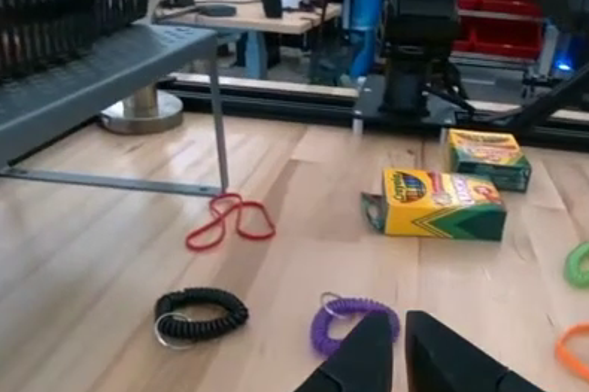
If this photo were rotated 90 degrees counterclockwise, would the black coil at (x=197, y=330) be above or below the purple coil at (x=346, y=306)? Below
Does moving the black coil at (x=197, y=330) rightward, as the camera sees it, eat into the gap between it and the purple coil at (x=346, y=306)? Yes
